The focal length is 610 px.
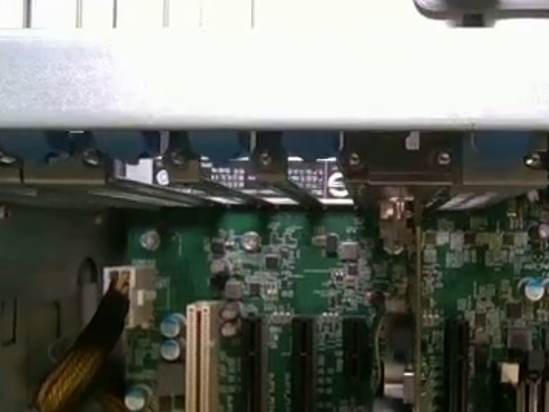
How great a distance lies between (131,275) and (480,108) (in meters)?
0.172

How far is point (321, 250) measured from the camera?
0.820 ft

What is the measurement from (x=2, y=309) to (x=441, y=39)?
0.515 ft

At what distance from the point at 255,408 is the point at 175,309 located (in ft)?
0.172

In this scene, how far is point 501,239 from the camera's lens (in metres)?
0.238

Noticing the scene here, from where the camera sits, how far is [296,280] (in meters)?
0.251

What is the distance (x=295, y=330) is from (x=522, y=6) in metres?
0.168

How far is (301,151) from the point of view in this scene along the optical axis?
0.435 ft

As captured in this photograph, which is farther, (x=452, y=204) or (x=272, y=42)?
(x=452, y=204)

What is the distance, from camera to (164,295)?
0.848 feet

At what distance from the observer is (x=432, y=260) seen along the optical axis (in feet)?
0.792

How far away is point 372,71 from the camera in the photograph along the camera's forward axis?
0.320ft

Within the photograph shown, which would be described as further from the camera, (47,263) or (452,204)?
(47,263)

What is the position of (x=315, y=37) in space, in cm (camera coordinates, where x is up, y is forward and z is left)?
(2.7, 9.9, -0.7)

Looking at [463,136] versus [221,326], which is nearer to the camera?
[463,136]

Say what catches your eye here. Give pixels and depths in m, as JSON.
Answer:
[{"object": "gpu", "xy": [398, 340], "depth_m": 0.181}]

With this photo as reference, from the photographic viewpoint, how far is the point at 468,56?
95mm

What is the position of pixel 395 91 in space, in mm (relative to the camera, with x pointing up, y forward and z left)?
(18, 97, -20)
